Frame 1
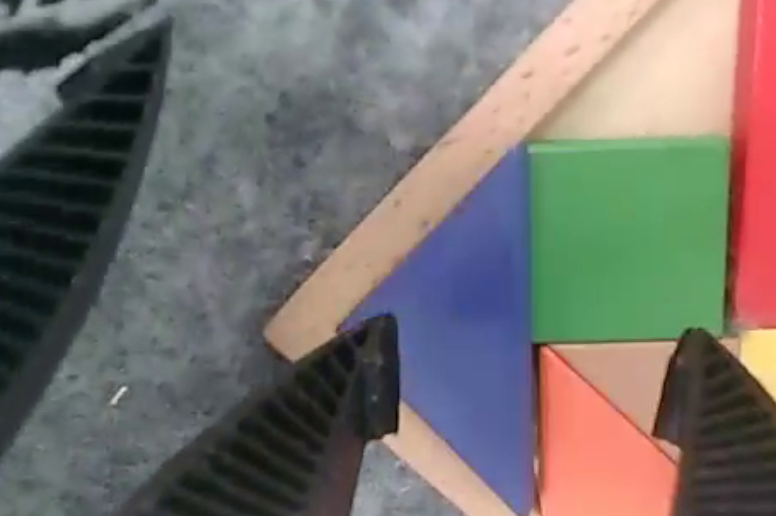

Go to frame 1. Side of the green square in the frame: right.
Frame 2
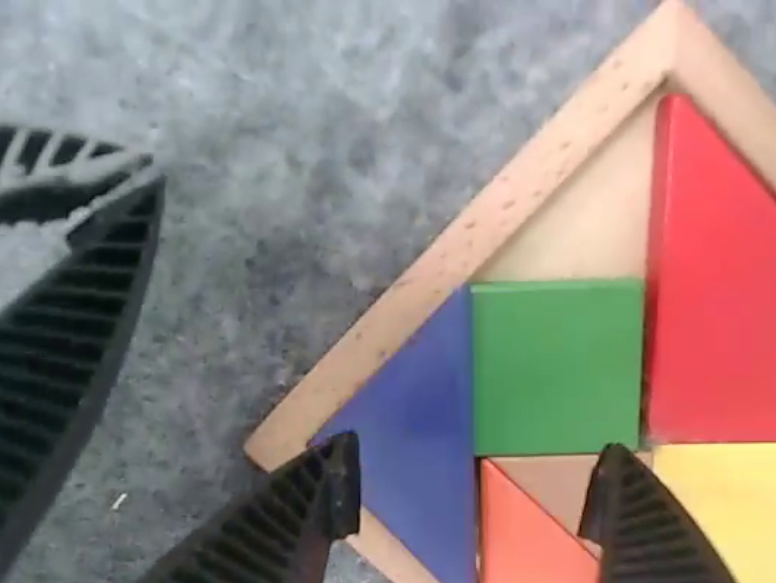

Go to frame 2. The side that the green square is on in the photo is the right.
